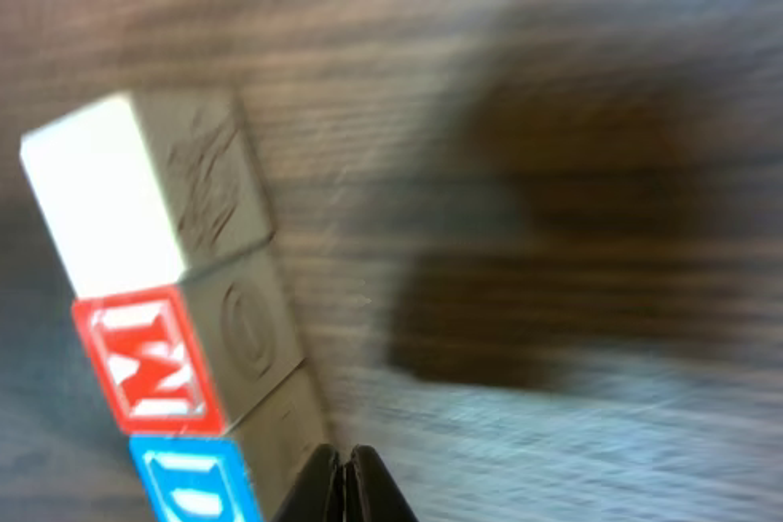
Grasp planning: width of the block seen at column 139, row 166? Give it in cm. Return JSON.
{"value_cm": 4}
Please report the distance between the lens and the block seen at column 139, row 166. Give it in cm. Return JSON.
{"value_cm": 8}
